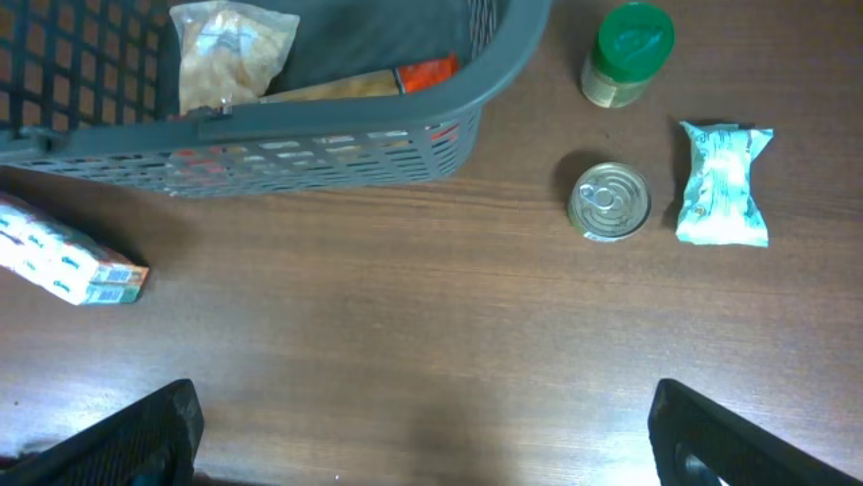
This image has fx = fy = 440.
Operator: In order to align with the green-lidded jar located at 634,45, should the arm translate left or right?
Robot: Right!
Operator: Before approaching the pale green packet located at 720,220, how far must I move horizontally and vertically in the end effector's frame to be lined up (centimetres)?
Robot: The gripper should go 27.8 cm right and 8.3 cm down.
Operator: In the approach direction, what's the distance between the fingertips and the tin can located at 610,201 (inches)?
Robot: Roughly 13.2 in ahead of the tips.
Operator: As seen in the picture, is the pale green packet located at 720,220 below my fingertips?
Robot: No.
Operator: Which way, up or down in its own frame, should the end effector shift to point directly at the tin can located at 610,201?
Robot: To aim directly at the tin can located at 610,201, the end effector must shift, in its own frame, down.
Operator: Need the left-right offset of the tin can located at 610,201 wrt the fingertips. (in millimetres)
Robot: Best guess: 177 mm right.
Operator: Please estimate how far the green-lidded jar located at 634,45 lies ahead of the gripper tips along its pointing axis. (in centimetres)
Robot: The green-lidded jar located at 634,45 is 35.7 cm ahead.
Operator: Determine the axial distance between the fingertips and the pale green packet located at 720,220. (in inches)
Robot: Something like 12.4 in.
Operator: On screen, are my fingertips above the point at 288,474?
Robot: Yes.
